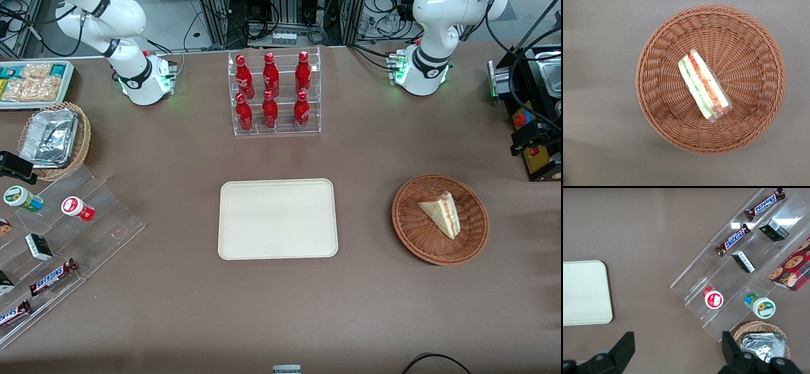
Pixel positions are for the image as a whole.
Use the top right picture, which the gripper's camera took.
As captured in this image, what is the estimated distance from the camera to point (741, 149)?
2.015 ft

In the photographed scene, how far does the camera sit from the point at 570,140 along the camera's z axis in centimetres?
63.5

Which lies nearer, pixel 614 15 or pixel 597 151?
pixel 614 15

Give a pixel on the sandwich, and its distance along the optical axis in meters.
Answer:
[703, 86], 0.495 meters

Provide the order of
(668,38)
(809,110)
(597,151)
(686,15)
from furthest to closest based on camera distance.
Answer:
(597,151), (809,110), (668,38), (686,15)

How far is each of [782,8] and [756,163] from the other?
0.341m

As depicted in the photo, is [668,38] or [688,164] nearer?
[668,38]

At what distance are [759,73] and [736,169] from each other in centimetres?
22.6

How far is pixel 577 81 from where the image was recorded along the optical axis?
2.008 feet

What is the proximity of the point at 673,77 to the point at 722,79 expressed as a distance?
0.101 metres

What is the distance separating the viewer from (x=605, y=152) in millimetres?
635

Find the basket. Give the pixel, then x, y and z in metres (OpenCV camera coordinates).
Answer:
[756, 36], at (0.136, -0.110, 0.528)

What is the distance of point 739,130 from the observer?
57.6 centimetres

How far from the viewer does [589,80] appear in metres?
0.610

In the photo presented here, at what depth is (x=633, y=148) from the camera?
2.064 ft

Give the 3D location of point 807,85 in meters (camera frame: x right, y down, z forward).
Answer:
(0.263, -0.016, 0.581)

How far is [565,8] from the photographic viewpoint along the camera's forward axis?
0.588m

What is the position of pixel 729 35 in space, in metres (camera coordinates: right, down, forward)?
(0.087, -0.117, 0.561)

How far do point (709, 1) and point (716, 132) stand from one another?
0.274 meters
